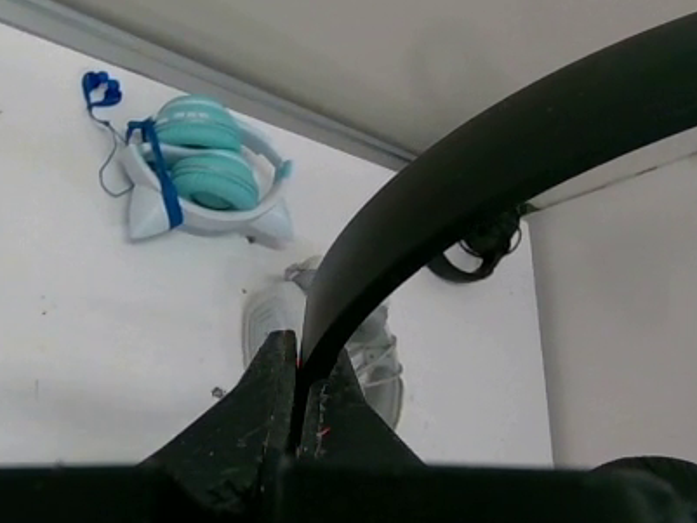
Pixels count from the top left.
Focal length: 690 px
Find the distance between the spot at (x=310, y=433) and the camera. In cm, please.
9.1 cm

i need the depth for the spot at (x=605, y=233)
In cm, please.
101.6 cm

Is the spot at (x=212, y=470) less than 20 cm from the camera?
Yes

